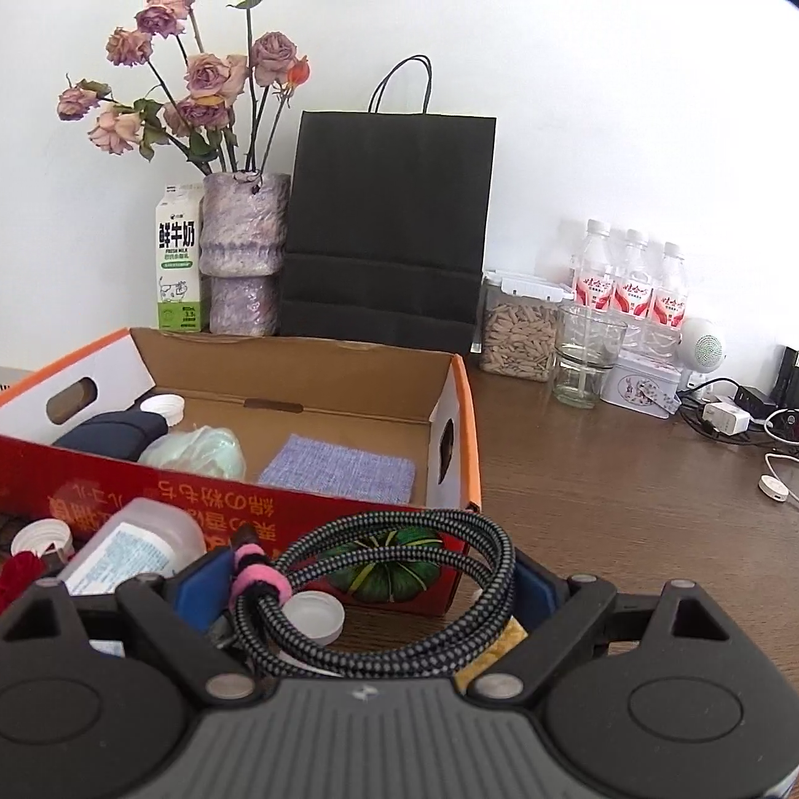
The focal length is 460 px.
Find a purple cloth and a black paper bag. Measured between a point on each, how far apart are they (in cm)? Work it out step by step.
Purple cloth: at (309, 464), depth ≈ 32.1 cm
Black paper bag: at (388, 214), depth ≈ 51.6 cm
Difference in the image plane ≈ 30.6 cm
Depth difference = 51.6 − 32.1 = 19.5 cm
Distance = √(difference in the image plane² + depth difference²) = √(30.6² + 19.5²) = 36.3 cm
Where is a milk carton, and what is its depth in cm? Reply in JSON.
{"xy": [179, 209], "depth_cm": 57.3}
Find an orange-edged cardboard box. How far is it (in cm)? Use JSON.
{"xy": [373, 397], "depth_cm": 41.6}
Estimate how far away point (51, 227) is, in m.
0.724
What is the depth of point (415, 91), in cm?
50.2
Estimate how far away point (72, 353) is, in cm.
33.7
